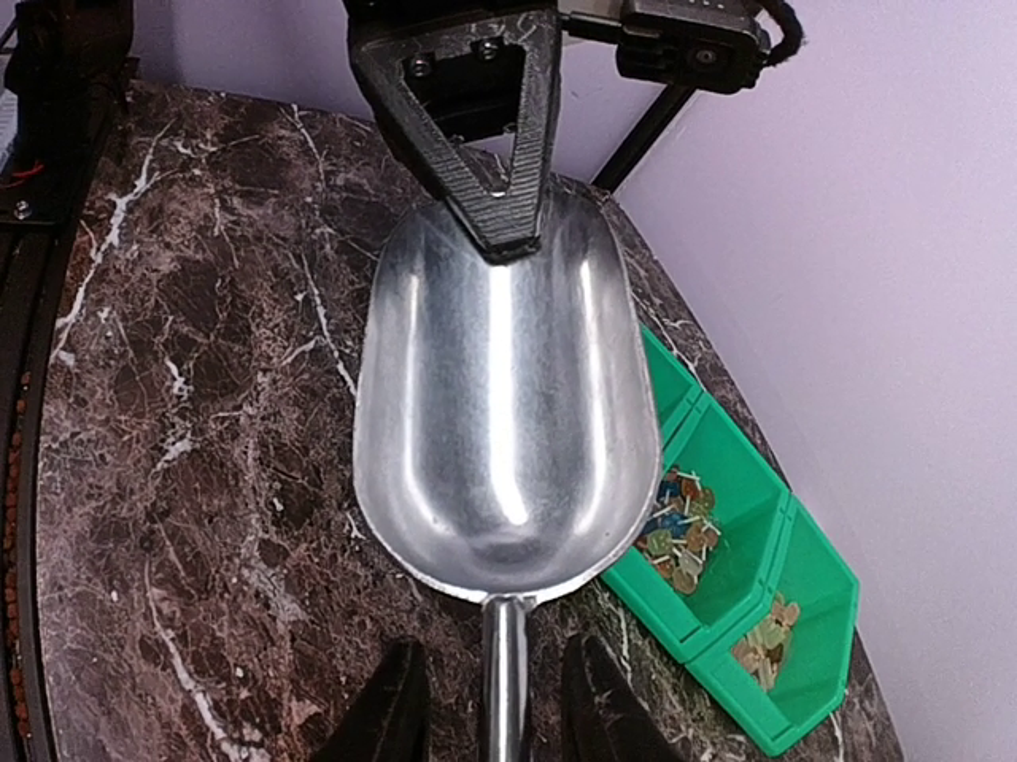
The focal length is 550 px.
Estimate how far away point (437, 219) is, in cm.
14.6
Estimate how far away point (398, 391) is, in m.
0.12
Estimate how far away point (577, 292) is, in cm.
13.4
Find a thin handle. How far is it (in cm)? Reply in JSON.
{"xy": [506, 691], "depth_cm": 7.7}
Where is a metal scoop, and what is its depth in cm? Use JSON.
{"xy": [506, 440], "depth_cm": 12.1}
